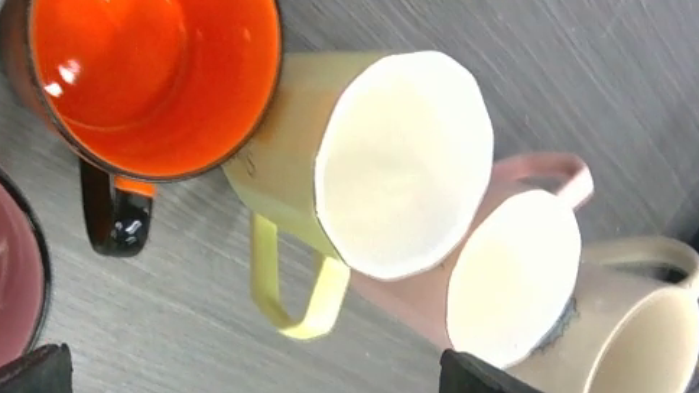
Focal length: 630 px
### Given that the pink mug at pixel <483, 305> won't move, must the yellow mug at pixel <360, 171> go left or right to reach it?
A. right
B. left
A.

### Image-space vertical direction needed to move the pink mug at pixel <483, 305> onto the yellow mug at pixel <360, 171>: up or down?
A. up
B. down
A.

